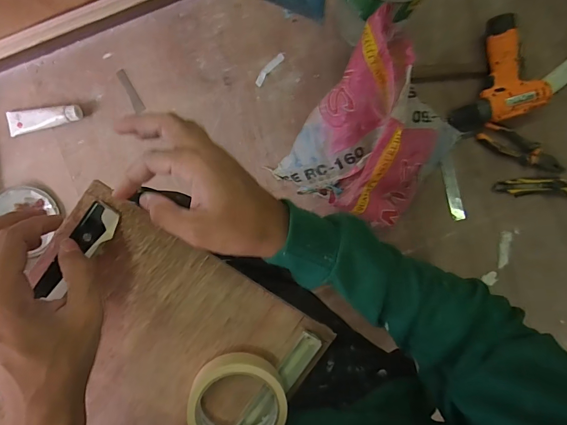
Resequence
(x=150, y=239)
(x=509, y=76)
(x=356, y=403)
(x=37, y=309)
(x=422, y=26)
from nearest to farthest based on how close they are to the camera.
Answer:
(x=37, y=309), (x=150, y=239), (x=356, y=403), (x=509, y=76), (x=422, y=26)

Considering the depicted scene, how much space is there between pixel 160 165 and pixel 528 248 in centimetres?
82.5

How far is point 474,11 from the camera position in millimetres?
734

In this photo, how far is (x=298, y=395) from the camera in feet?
1.35

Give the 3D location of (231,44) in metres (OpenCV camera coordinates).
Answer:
(-0.111, -0.356, 0.766)

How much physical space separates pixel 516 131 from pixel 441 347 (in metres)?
0.66

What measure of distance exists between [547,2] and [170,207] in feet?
3.03

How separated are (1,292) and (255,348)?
230 millimetres

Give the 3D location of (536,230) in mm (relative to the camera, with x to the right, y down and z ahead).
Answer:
(540, 39, 801)

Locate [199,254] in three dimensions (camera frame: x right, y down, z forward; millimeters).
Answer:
(-81, 40, 341)

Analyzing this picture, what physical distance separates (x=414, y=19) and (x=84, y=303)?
0.82 m

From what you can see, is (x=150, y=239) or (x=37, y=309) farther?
(x=150, y=239)

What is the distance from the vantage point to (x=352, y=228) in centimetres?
30.9

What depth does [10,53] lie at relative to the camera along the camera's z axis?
0.73 m

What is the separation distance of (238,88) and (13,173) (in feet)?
1.73

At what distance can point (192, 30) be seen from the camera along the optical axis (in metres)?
0.77

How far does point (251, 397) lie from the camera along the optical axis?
14.96 inches

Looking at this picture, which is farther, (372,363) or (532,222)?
(532,222)

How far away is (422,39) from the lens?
31.23 inches

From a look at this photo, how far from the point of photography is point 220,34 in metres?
0.77

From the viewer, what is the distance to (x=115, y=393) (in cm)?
34.8

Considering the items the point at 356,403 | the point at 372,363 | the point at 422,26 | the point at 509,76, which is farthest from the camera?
the point at 422,26

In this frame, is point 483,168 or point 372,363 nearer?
point 372,363
